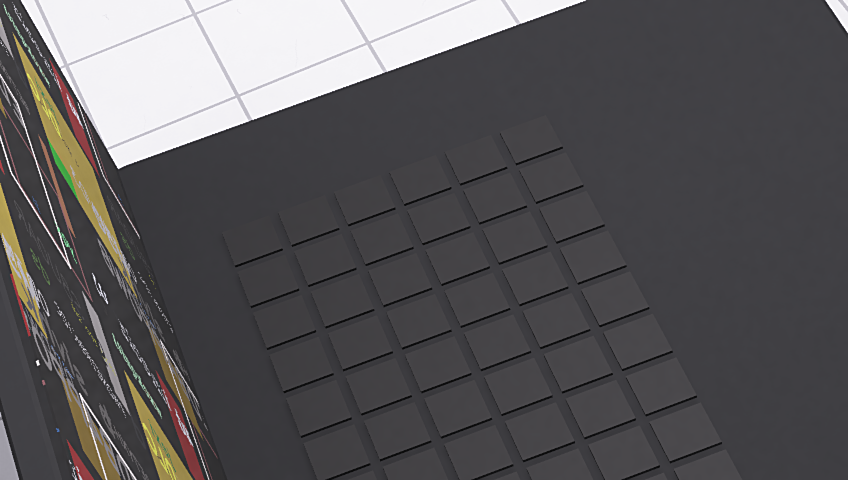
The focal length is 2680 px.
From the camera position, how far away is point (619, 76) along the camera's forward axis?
0.873 m

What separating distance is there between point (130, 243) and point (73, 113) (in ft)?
0.148

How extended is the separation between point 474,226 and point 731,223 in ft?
0.264

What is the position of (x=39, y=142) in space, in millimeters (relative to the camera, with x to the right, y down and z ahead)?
(-102, -26, 709)

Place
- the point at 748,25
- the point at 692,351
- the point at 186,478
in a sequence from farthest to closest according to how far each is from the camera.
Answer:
the point at 748,25 → the point at 692,351 → the point at 186,478

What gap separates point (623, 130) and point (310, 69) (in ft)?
0.405

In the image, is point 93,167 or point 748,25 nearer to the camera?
point 93,167

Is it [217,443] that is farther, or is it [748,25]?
[748,25]

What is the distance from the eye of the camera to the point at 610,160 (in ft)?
2.781

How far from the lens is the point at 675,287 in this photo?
2.646 ft

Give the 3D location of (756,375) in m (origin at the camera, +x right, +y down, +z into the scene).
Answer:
(0.097, 0.039, 0.778)

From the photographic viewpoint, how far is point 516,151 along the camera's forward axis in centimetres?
85.7

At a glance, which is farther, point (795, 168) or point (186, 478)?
point (795, 168)

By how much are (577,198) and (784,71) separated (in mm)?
83

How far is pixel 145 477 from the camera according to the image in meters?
0.619

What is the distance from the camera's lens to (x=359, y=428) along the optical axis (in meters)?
0.791

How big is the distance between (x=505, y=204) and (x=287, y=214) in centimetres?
7.1

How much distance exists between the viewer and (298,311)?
2.711ft

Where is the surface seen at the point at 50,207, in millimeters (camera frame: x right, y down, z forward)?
(-94, -8, 671)

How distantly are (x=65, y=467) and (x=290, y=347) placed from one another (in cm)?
29.7

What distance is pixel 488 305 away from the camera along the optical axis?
814mm

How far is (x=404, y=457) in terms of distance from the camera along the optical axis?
2.562 ft

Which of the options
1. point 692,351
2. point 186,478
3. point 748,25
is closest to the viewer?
point 186,478
